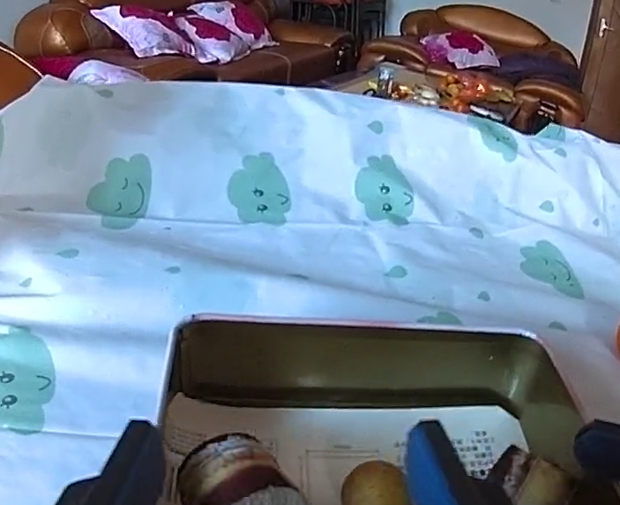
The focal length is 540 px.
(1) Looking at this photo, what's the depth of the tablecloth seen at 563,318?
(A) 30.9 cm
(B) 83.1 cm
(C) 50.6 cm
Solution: A
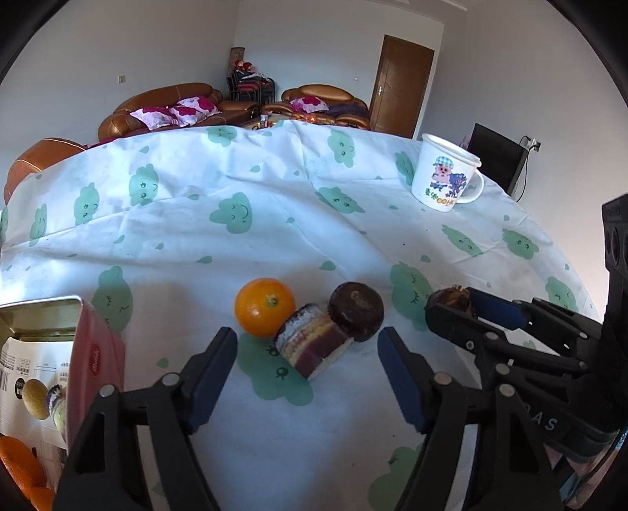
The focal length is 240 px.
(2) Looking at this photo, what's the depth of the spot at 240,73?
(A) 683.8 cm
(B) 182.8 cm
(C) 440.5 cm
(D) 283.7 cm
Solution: D
